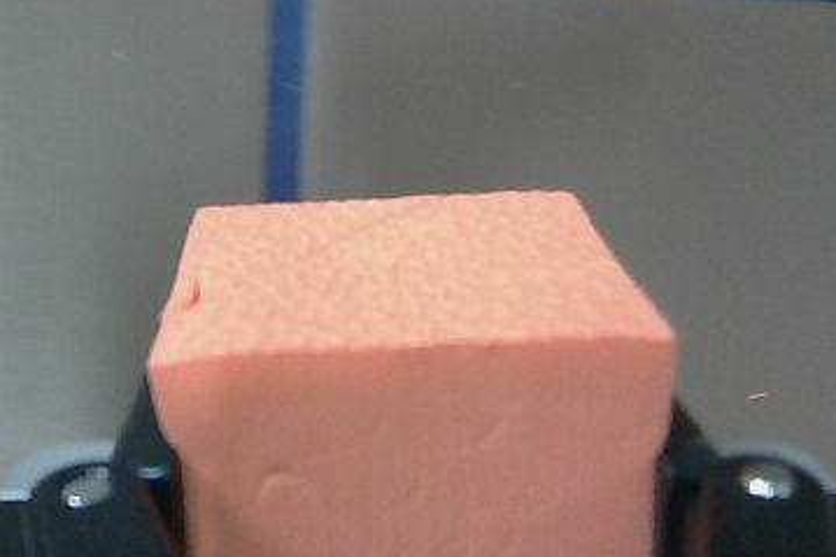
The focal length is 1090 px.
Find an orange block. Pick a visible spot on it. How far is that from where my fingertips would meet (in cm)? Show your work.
Where the fingertips would meet: pixel (395, 389), depth ≈ 15.9 cm
Orange block: pixel (415, 390), depth ≈ 12.3 cm
Ahead = object depth − fingertip depth = 12.3 − 15.9 = -3.6 cm
Right of the fingertips ≈ 0.0 cm
Down from the fingertips ≈ -0.9 cm
Total distance = √(ahead² + right² + down²) = √((-3.6)² + 0.0² + (-0.9)²) = 3.7 cm
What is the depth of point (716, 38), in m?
0.282
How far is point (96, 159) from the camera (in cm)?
28.4
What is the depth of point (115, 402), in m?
0.290
